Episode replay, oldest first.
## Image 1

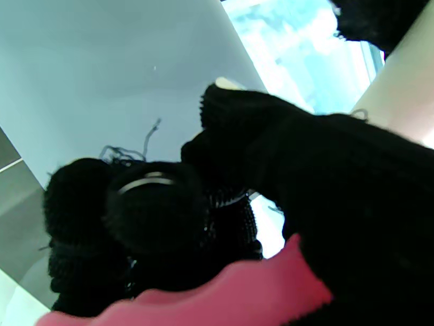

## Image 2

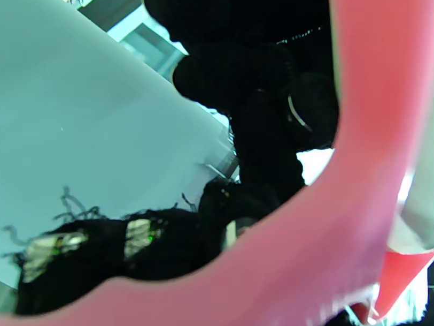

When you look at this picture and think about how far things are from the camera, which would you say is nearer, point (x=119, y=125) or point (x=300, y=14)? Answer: point (x=300, y=14)
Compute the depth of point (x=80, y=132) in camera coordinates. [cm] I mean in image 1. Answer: approximately 17.7 centimeters
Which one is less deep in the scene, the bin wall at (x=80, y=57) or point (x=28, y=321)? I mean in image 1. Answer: the bin wall at (x=80, y=57)
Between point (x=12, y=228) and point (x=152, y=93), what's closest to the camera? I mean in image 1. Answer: point (x=152, y=93)
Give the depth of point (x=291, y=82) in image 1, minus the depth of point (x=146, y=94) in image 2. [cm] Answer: 52.8 centimeters
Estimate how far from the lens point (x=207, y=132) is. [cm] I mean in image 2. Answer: approximately 22.4 centimeters
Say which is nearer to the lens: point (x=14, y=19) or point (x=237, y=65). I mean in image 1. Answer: point (x=14, y=19)
